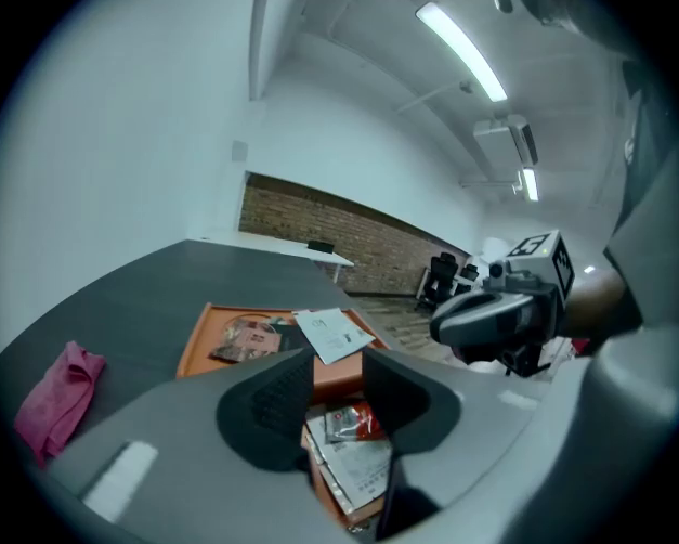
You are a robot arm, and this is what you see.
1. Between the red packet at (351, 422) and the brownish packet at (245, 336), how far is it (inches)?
6.0
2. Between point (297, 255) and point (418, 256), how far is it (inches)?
97.0
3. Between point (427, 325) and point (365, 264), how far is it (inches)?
48.5
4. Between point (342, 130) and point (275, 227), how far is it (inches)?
52.2
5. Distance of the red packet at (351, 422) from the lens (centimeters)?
14.2
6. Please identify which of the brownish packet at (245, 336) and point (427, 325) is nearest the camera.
brownish packet at (245, 336)
